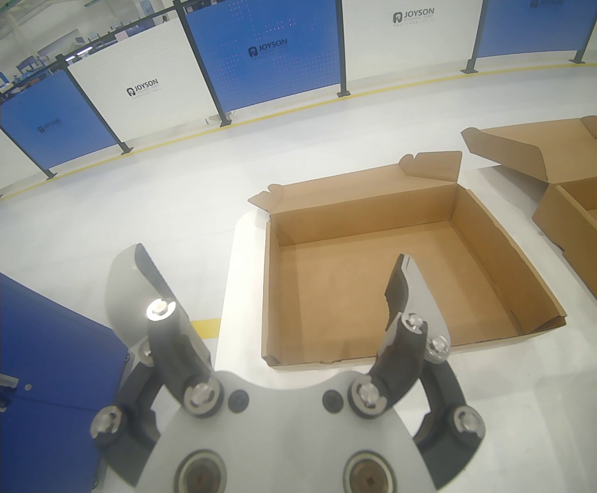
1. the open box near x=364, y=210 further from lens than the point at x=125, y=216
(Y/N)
N
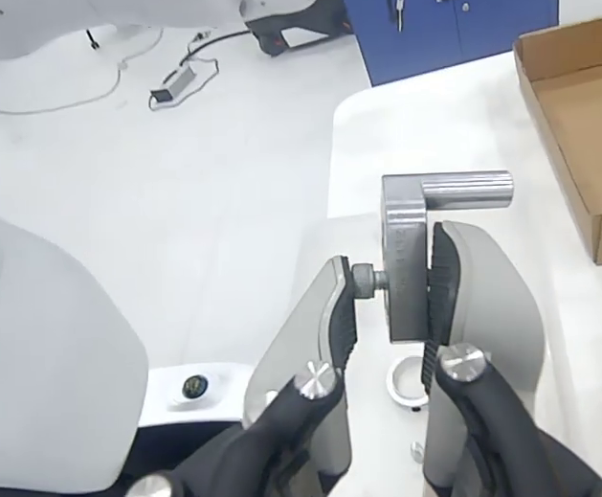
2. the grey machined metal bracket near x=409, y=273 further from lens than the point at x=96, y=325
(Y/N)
N
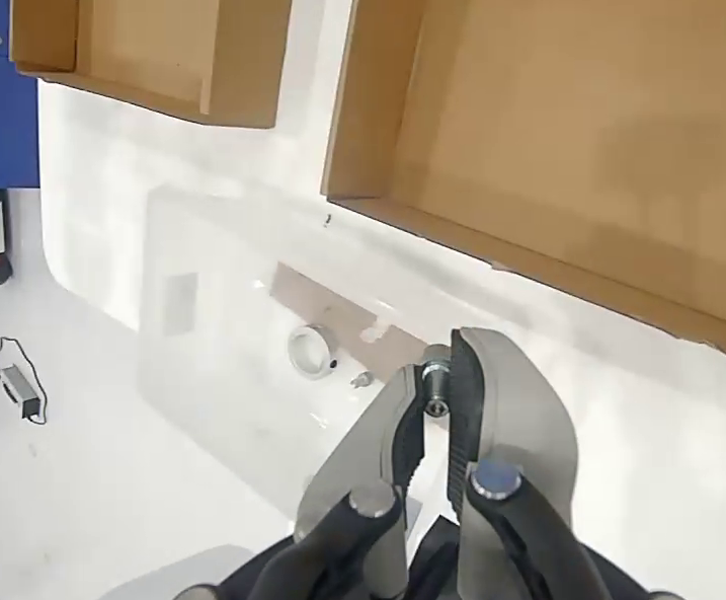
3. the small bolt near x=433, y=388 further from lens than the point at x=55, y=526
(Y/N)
N
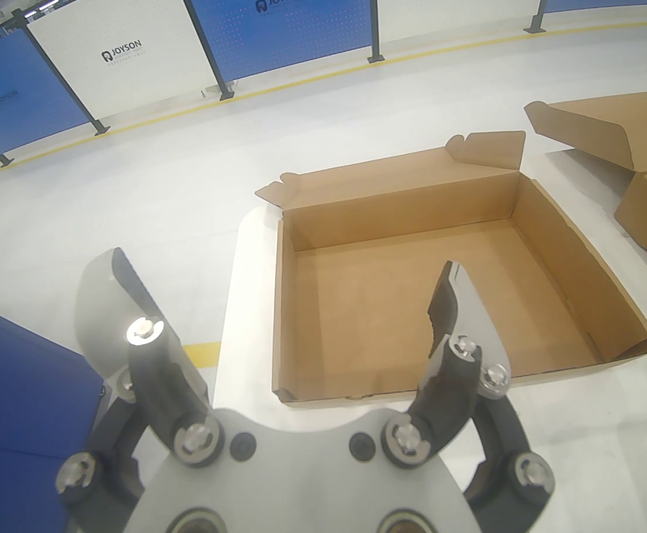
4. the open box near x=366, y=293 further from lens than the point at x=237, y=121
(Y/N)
N
